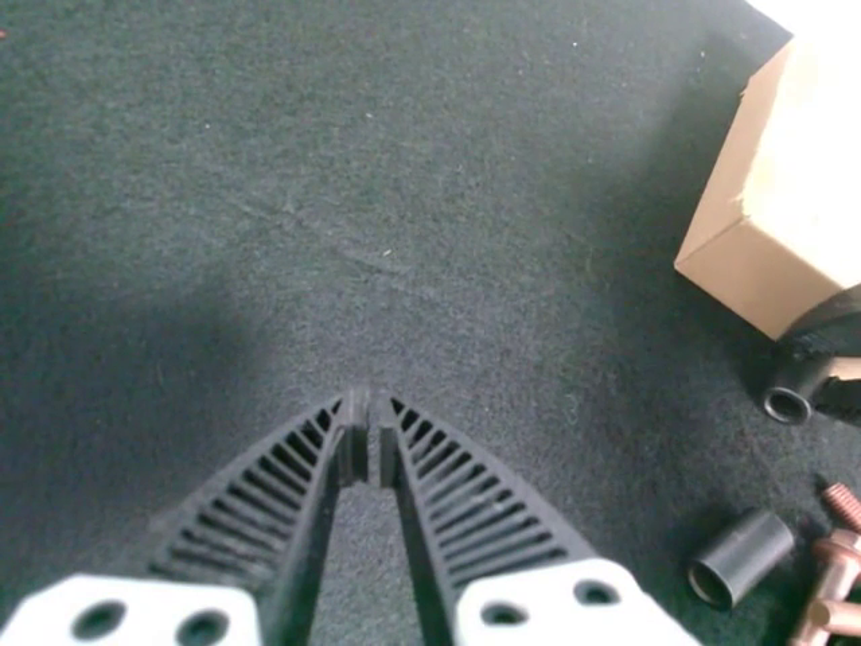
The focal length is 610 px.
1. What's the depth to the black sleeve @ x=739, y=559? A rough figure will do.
Roughly 7 in from the viewpoint.
